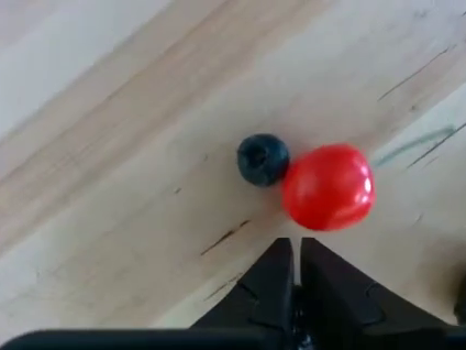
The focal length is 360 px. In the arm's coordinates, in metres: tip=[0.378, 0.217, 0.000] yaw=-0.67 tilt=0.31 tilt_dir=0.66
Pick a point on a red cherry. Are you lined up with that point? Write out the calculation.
Red cherry: at (329, 188)
Going straight down, the gripper lands at: (300, 254)
Error right in the image ~ 0.004 m
Error up in the image ~ 0.021 m
Image right, in the arm's axes = (cos(yaw), sin(yaw)) = (cos(-0.67), sin(-0.67)) = (0.784, -0.621)
Image up, in the arm's axes = (-sin(yaw), cos(yaw)) = (0.621, 0.784)
Move = error right * image right + error up * image up = 0.004 * (0.784, -0.621) + 0.021 * (0.621, 0.784) = (0.016, 0.014) m
New position = tip + move = (0.378, 0.217) + (0.016, 0.014) = (0.394, 0.231) m
Distance to move = sqrt(0.016**2 + 0.014**2) = 0.021 m
Lined up (within 0.02 m)? 0.021 >= 0.02, so no
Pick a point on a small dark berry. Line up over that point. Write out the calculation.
Small dark berry: at (263, 157)
Going straight down, the gripper lands at: (300, 254)
Error right in the image ~ -0.013 m
Error up in the image ~ 0.029 m
Image right, in the arm's axes = (cos(yaw), sin(yaw)) = (cos(-0.67), sin(-0.67)) = (0.784, -0.621)
Image up, in the arm's axes = (-sin(yaw), cos(yaw)) = (0.621, 0.784)
Move = error right * image right + error up * image up = -0.013 * (0.784, -0.621) + 0.029 * (0.621, 0.784) = (0.008, 0.031) m
New position = tip + move = (0.378, 0.217) + (0.008, 0.031) = (0.386, 0.248) m
Distance to move = sqrt(0.008**2 + 0.031**2) = 0.032 m
Lined up already (within 0.02 m)? 0.032 >= 0.02, so no
